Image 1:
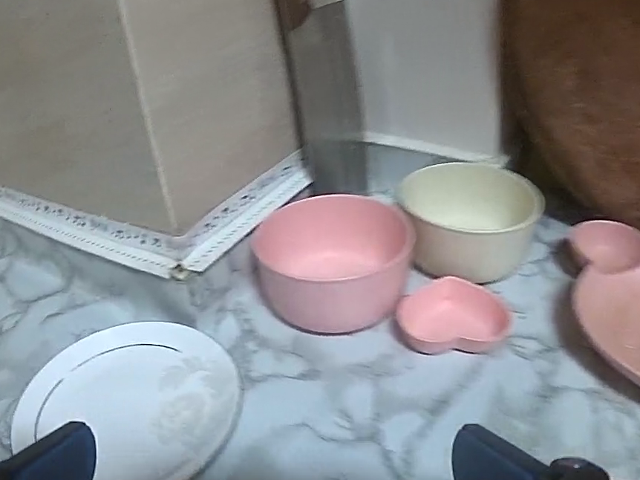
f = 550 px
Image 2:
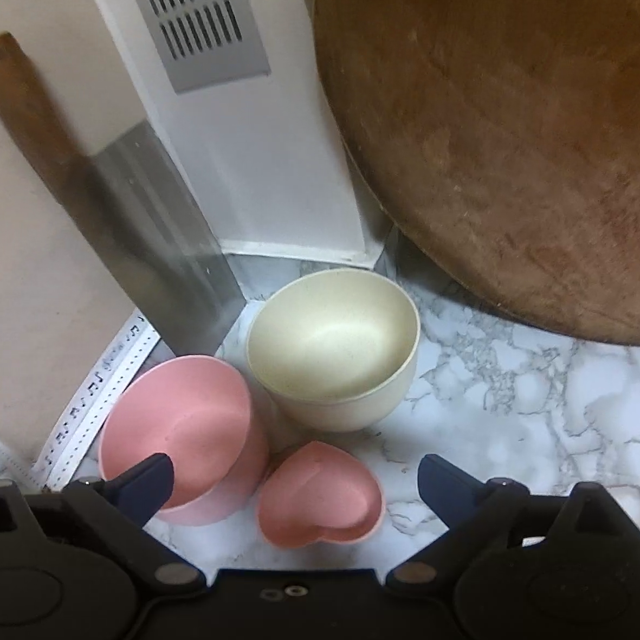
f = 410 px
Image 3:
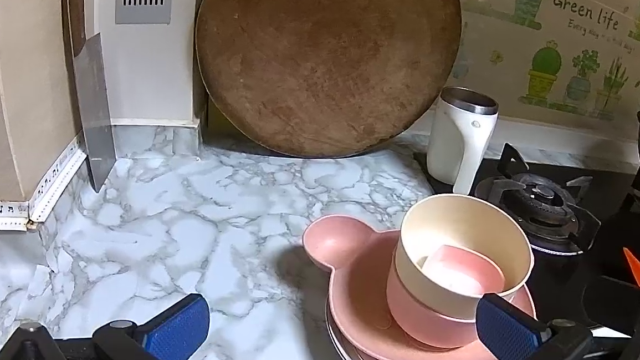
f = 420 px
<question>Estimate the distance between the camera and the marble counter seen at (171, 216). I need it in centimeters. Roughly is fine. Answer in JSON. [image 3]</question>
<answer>{"answer_cm": 47}</answer>
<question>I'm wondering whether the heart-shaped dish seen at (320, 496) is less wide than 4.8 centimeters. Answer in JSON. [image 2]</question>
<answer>{"answer": false}</answer>
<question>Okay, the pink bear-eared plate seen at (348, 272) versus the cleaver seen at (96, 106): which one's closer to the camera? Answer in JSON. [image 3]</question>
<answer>{"answer": "pink bear-eared plate"}</answer>
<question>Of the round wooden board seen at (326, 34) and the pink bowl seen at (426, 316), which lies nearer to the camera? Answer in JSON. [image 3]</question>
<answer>{"answer": "pink bowl"}</answer>
